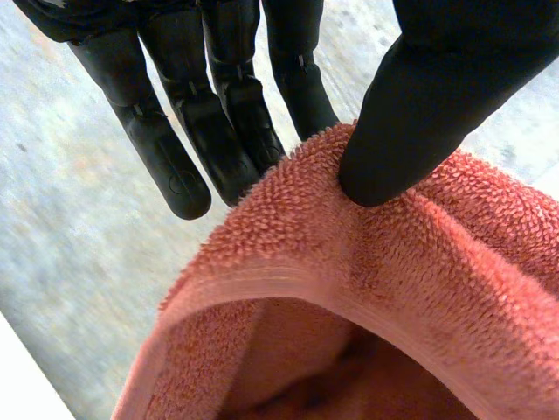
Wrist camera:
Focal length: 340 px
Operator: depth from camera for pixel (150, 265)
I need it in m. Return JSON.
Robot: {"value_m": 0.470}
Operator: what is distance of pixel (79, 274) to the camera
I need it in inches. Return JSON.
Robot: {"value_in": 17.7}
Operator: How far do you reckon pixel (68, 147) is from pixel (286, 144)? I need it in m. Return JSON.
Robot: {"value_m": 0.303}
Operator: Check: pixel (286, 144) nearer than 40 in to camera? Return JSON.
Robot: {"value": true}
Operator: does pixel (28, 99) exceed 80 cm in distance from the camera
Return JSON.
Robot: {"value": false}
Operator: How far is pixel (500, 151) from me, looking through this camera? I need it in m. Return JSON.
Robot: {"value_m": 0.605}
